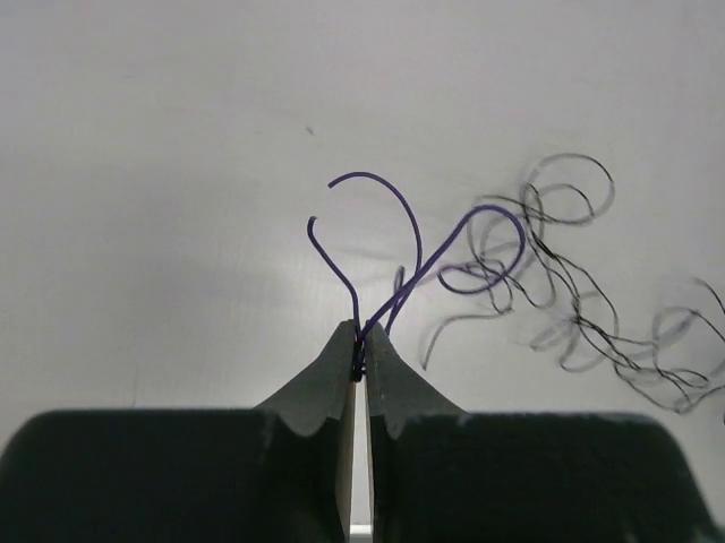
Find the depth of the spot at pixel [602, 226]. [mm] 356 mm
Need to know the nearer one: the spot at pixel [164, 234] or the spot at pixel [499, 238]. the spot at pixel [164, 234]
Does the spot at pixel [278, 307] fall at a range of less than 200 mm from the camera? no
